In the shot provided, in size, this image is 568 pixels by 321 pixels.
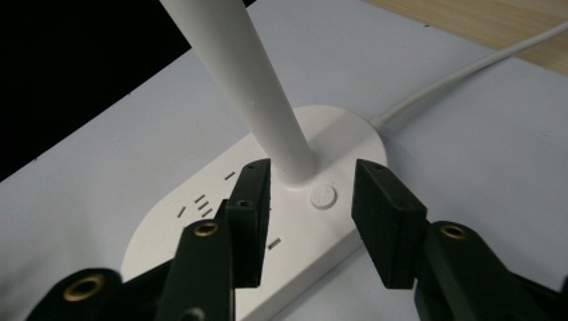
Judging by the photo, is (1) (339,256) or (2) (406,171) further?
(2) (406,171)

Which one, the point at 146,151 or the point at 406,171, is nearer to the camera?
the point at 406,171

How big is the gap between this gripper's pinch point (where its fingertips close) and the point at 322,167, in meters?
0.060

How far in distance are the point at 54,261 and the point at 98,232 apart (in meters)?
0.045

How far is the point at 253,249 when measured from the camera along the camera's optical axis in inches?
2.93

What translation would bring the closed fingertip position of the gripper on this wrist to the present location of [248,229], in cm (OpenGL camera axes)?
(-1.8, -1.1, 3.9)

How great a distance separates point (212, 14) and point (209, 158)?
0.171m

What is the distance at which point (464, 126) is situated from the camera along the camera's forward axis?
0.614 feet

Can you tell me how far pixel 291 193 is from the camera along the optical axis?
169mm

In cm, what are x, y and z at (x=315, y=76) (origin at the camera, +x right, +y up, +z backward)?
(2.8, 7.4, -25.8)

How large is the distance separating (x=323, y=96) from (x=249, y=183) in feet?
0.569

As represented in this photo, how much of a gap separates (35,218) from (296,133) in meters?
0.297

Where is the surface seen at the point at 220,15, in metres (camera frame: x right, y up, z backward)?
(-0.020, 0.045, -0.090)

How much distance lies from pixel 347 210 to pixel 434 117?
100 millimetres

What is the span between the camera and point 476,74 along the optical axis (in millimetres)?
205

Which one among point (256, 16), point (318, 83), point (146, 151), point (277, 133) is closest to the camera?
point (277, 133)

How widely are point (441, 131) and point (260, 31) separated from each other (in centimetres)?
22.8

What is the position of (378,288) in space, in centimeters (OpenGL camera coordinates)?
(5.1, -6.9, -15.5)

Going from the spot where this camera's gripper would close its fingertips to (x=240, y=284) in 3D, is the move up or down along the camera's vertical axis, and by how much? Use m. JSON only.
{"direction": "down", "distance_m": 0.026}

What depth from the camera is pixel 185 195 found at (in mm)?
194

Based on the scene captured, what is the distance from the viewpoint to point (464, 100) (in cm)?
19.7

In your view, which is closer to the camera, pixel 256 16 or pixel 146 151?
pixel 146 151

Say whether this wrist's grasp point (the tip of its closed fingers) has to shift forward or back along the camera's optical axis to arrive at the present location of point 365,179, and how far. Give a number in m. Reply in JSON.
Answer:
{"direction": "back", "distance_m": 0.019}

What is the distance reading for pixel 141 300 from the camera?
62mm

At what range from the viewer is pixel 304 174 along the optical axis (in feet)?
0.536

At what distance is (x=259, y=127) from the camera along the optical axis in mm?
131

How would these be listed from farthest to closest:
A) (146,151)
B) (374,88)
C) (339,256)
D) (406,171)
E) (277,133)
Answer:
1. (146,151)
2. (374,88)
3. (406,171)
4. (339,256)
5. (277,133)
